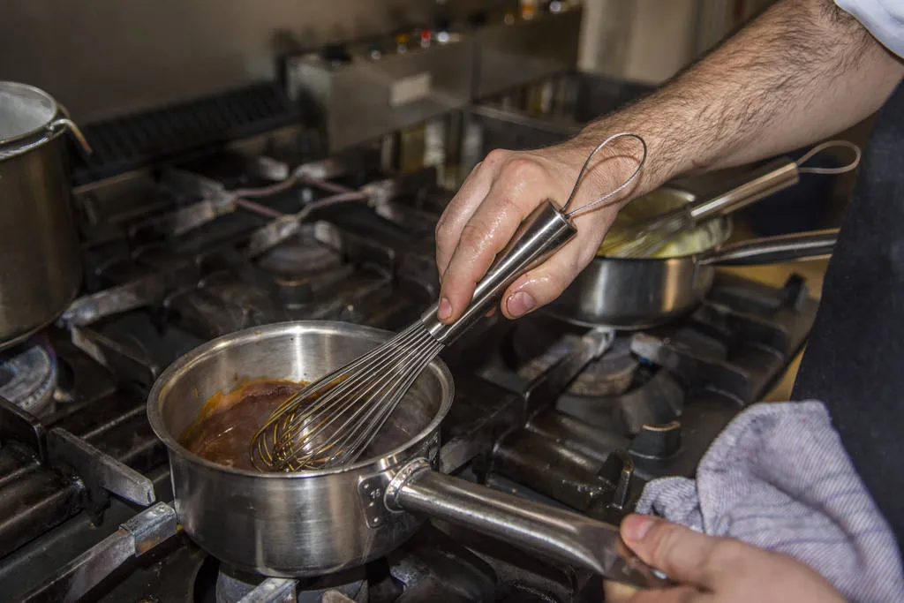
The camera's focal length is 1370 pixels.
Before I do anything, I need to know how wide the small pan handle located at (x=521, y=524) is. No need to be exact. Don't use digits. two centimetres
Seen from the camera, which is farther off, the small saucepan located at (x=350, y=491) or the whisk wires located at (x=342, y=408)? the whisk wires
